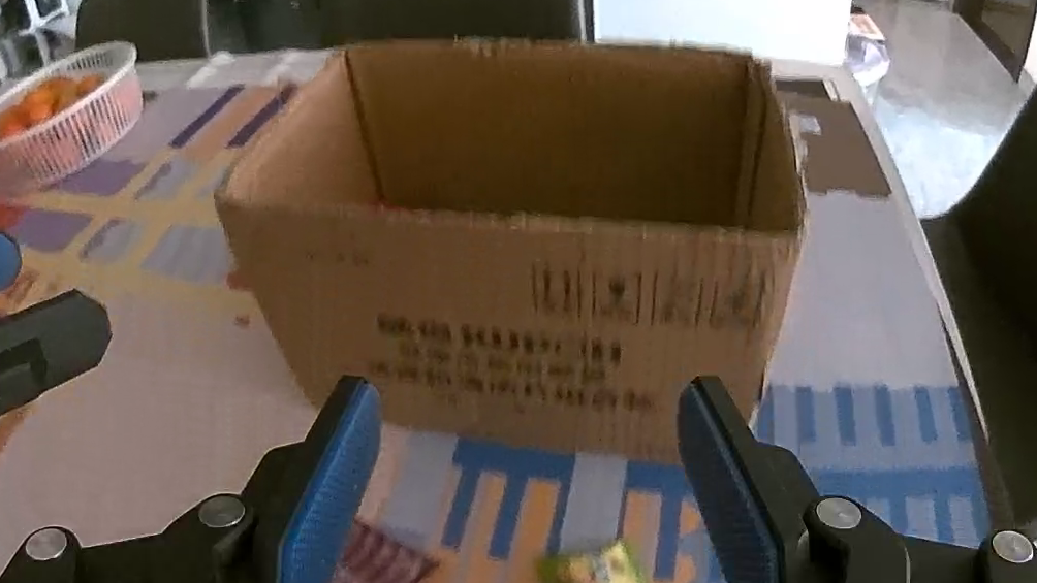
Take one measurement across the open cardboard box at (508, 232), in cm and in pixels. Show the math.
Actual size ≈ 20.4 cm
Opposite edges: (492, 439), (524, 40)
Size in pixels = √((524 - 492)² + (439 - 40)²) = 400 px
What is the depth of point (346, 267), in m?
0.241
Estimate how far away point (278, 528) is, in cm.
7.5
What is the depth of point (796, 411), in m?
0.305
